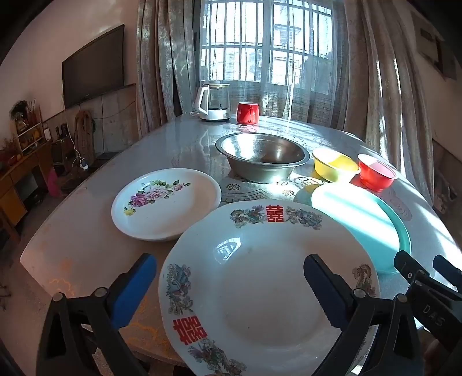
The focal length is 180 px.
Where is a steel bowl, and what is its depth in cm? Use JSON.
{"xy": [259, 157], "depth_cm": 37.6}
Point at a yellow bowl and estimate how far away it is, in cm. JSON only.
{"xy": [324, 163], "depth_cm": 30.0}
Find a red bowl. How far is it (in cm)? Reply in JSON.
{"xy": [377, 176], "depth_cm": 27.6}
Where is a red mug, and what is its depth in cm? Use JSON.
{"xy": [247, 111], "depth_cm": 61.6}
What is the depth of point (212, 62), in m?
0.972
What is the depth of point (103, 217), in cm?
22.5
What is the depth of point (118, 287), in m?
0.065
